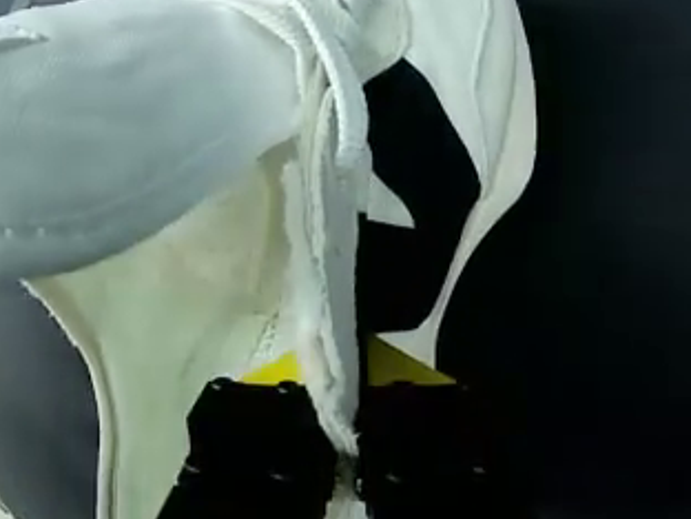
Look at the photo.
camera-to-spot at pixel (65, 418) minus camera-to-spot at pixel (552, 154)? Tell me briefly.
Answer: About 15.4 cm further away.
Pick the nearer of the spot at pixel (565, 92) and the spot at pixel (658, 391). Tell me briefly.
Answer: That would be the spot at pixel (658, 391).
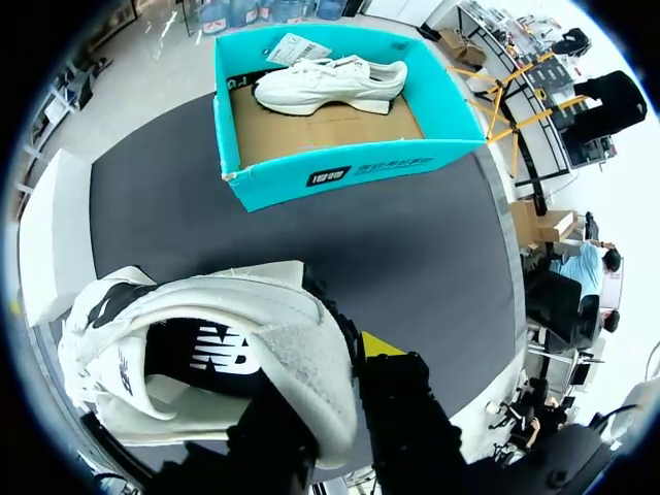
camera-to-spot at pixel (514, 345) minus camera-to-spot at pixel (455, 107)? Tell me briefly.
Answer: About 22.6 cm further away.
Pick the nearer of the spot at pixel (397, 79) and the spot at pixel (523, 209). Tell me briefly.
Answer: That would be the spot at pixel (397, 79).
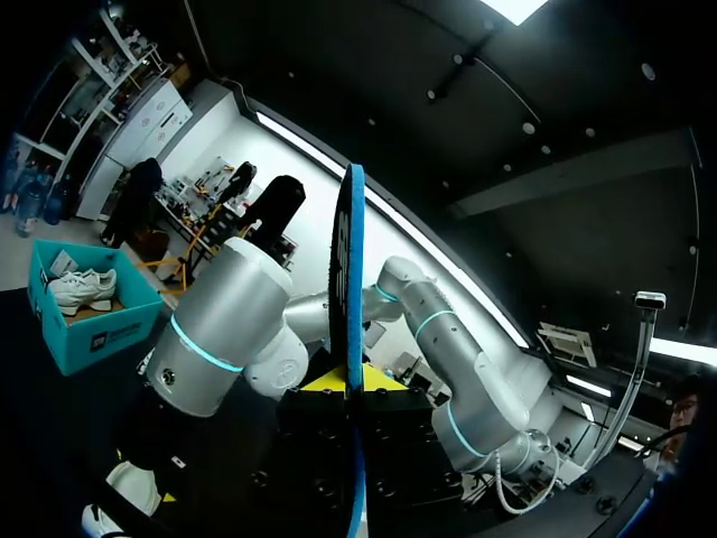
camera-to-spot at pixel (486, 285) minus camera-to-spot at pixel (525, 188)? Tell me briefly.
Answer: About 163.6 cm further away.
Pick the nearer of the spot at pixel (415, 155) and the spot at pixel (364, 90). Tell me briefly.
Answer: That would be the spot at pixel (364, 90).
